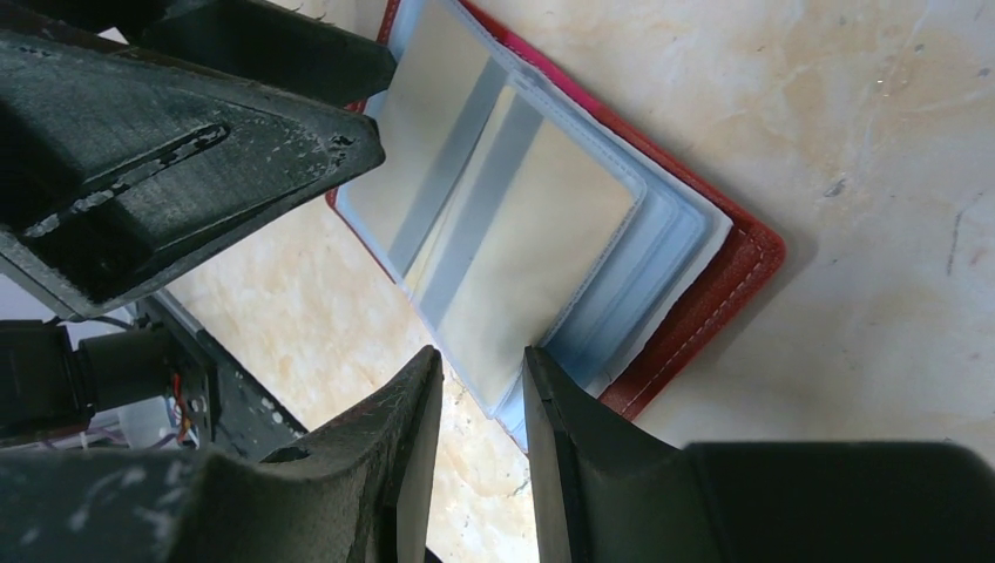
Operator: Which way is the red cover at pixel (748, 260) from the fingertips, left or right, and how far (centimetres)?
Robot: It comes to 6.1 centimetres right.
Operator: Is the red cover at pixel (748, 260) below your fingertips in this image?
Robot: No.
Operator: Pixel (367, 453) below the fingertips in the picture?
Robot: Yes.
